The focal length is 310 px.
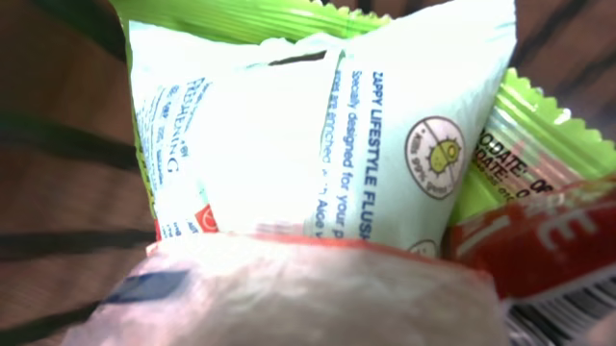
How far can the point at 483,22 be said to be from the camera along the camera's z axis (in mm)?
101

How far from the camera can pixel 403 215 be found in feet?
0.26
